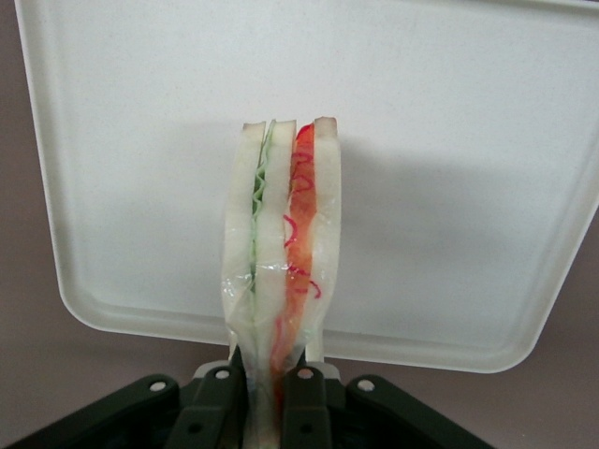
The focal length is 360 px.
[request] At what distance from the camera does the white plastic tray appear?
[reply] 24.0 cm
